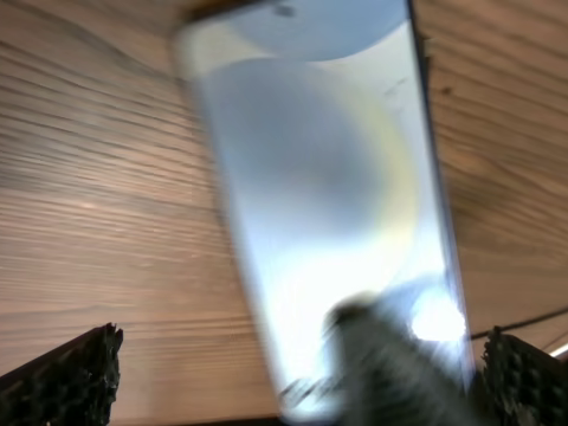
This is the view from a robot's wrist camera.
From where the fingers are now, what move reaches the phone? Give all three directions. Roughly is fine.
1 mm left, 60 mm up, 59 mm forward.
